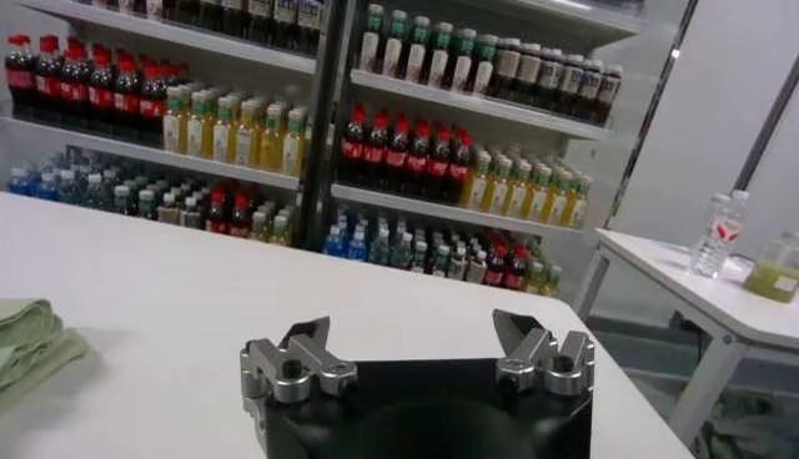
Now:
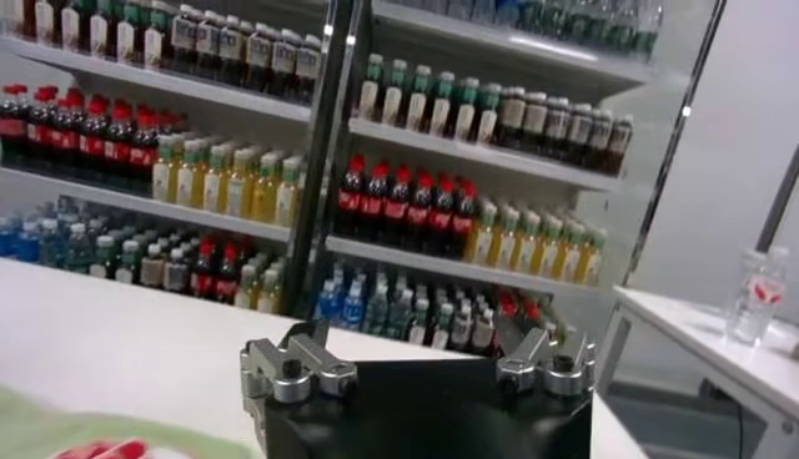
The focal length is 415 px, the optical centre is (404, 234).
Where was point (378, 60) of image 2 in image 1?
[379, 10]
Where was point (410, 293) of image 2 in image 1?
[409, 236]
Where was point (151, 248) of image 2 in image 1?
[166, 197]
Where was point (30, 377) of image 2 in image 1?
[137, 293]
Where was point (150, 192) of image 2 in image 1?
[161, 143]
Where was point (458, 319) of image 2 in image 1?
[454, 260]
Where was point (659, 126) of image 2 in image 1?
[646, 77]
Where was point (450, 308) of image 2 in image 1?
[446, 250]
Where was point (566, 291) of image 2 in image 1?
[552, 233]
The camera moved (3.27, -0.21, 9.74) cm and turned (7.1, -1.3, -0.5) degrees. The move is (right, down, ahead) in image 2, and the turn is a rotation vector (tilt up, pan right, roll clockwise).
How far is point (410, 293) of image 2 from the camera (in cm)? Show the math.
Match in image 1: (409, 236)
Lens distortion: small
Corrected for the turn = (409, 236) rotated by (-7.1, 1.3, 0.5) degrees = (418, 288)
Shift in x = 418 - 410 = 8 px, too small to triangulate
Depth ≈ 131.7 cm
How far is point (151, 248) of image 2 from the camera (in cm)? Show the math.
Match in image 1: (166, 197)
Lens distortion: small
Corrected for the turn = (166, 197) rotated by (-7.1, 1.3, 0.5) degrees = (179, 247)
Shift in x = 179 - 151 = 28 px
Pixels from centre = 179 - 404 = -225 px
Depth = (focal length · move right - pixels from centre · move ahead) / shift = (415 · 3.27 - (-225) · 9.74) / 28 = (1357.05 - (-2191.5)) / 28 = 3548.55 / 28 = 126.7 cm
